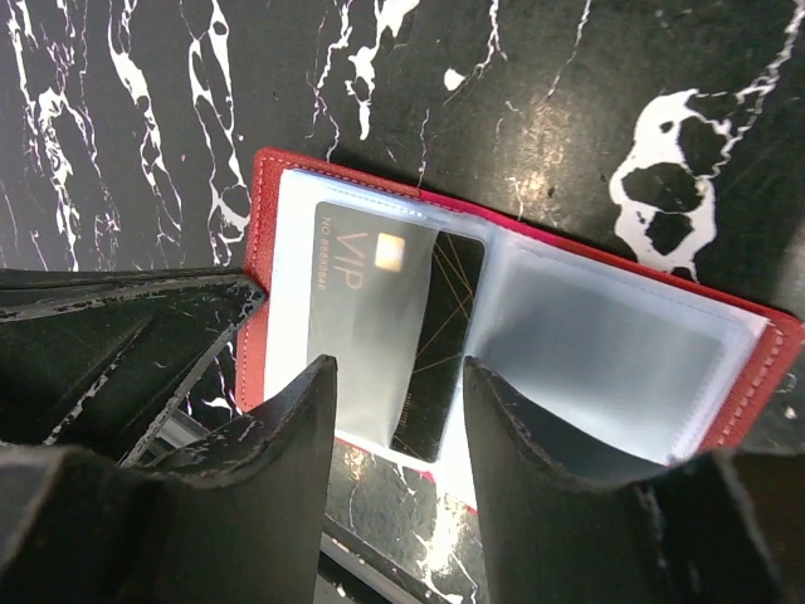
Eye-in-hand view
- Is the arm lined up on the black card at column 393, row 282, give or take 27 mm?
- yep
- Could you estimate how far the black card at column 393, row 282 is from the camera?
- ~153 mm
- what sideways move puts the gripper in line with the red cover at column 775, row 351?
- right 86 mm
